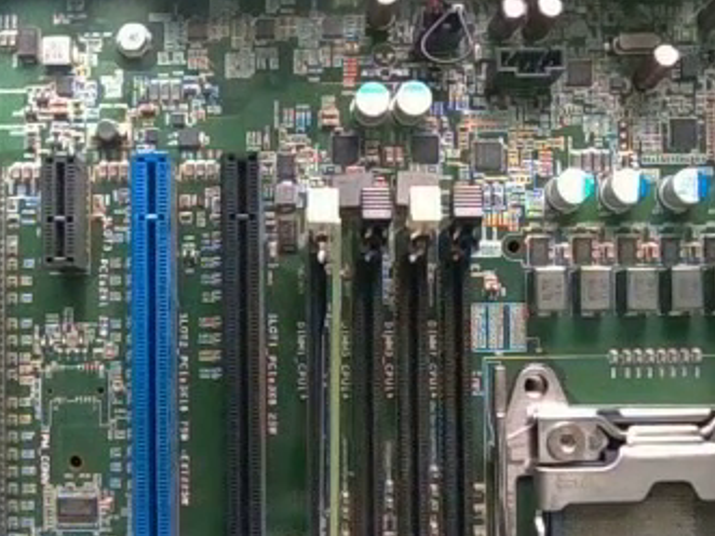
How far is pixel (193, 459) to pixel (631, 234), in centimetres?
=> Roughly 12 cm
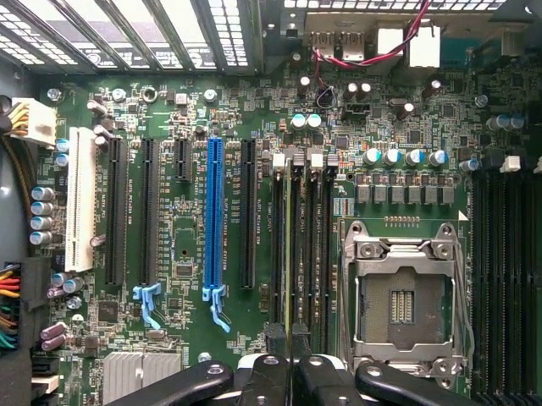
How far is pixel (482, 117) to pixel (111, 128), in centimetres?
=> Roughly 24 cm
